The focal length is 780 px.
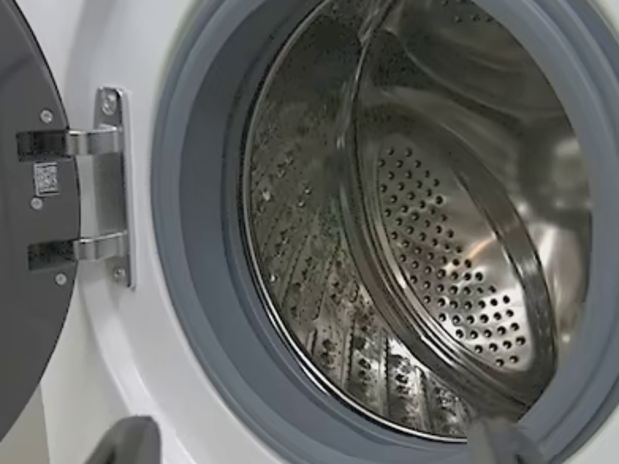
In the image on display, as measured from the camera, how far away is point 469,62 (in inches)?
31.84

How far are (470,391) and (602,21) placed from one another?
50.9cm

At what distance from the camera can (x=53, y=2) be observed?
0.568 m

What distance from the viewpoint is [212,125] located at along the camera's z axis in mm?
566

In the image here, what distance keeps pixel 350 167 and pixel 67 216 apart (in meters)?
0.414

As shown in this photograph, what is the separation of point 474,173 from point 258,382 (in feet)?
1.235

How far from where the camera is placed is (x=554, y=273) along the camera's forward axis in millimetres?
781

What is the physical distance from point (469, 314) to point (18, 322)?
1.605 ft

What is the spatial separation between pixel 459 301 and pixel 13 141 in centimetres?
50.5

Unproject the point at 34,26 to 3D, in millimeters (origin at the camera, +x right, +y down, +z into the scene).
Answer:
(-199, -144, 583)

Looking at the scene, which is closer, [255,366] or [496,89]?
[255,366]

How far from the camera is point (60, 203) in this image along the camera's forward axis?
21.79 inches

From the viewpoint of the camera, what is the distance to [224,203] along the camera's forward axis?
0.609m

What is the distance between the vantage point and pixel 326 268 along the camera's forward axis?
0.854 meters

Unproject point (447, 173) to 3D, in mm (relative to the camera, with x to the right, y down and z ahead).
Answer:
(142, -58, 847)

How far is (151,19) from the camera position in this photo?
540 mm

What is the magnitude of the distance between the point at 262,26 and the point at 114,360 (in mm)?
276

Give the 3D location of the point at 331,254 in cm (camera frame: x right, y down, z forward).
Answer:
(2.1, 2.6, 87.0)

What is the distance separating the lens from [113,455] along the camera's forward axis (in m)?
0.096
